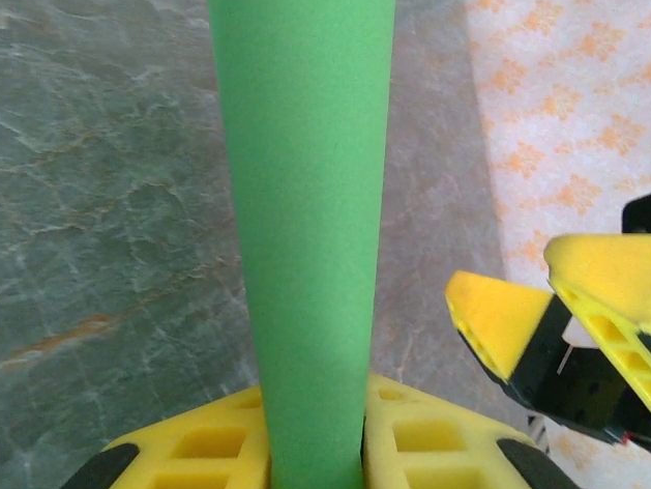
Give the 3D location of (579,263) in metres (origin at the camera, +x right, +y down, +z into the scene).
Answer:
(0.083, 0.006, 0.133)

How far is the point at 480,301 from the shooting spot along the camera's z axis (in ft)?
0.77

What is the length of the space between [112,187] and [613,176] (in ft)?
2.13

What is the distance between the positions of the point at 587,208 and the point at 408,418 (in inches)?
25.12

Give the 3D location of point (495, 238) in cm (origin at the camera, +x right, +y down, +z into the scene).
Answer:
(22.9, -0.8, 55.1)

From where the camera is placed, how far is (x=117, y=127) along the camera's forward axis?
0.468ft

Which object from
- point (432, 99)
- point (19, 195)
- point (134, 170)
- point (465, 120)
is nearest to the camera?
point (19, 195)

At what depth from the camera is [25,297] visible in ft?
0.37

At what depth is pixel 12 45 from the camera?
0.12m

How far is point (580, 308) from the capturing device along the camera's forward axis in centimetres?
13.5

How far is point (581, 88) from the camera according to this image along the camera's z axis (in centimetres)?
60.4

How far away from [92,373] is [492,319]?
201 mm

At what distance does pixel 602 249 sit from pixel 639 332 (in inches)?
1.10

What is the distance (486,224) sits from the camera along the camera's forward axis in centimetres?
52.8

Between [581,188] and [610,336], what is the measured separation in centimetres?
55.4

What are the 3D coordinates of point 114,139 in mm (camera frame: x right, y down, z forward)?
(-74, -37, 141)

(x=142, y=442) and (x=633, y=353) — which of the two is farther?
(x=633, y=353)

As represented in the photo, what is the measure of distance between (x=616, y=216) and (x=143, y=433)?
0.67 m

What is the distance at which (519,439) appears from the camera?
0.06 metres

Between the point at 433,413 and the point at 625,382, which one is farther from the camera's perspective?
the point at 625,382

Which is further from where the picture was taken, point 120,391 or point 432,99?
point 432,99

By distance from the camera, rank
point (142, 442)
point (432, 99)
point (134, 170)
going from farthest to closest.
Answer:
point (432, 99) > point (134, 170) > point (142, 442)

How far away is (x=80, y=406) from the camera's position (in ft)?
0.39
